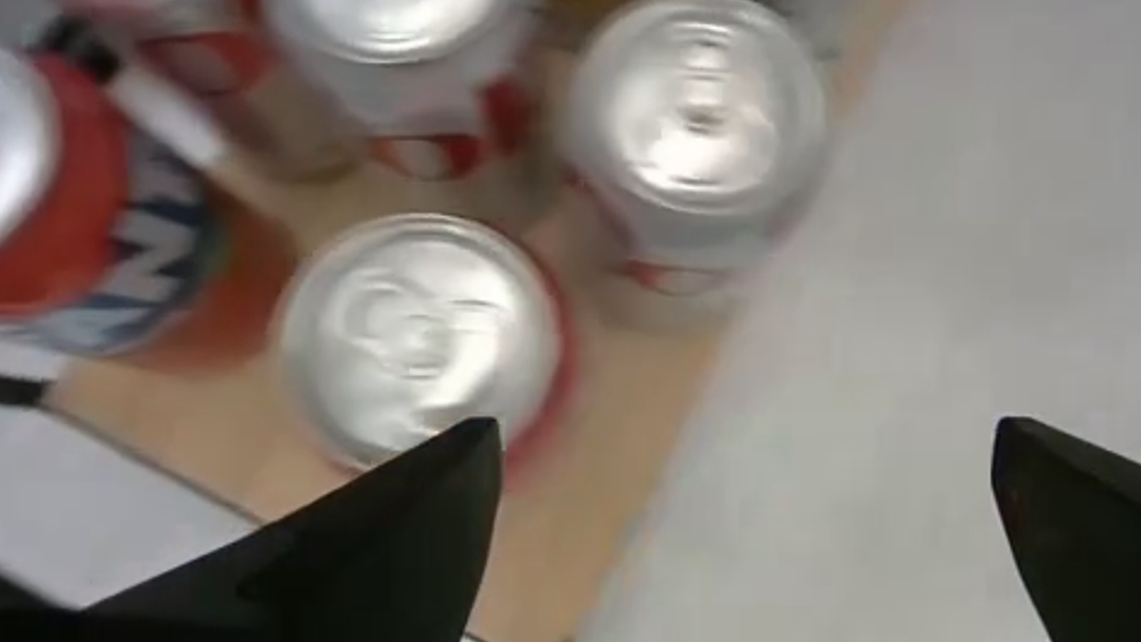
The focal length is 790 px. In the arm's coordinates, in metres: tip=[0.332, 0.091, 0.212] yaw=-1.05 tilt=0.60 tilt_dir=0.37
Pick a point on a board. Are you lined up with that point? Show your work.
Board: pixel (616, 473)
Going straight down, the gripper lands at: (649, 486)
Offset right in the image ≈ -0.012 m
Offset up in the image ≈ 0.005 m
Image right, in the arm's axes = (cos(yaw), sin(yaw)) = (cos(-1.05), sin(-1.05)) = (0.498, -0.867)
Image up, in the arm's axes = (-sin(yaw), cos(yaw)) = (0.867, 0.498)
Move = offset right × image right + offset up × image up = -0.012 × (0.498, -0.867) + 0.005 × (0.867, 0.498) = (-0.002, 0.013) m
Target = tip + move = (0.332, 0.091) + (-0.002, 0.013) = (0.330, 0.104) m
Length of the move = √((-0.002)² + 0.013²) = 0.013 m
Lined up (within 0.02 m)? 0.013 < 0.02, so yes
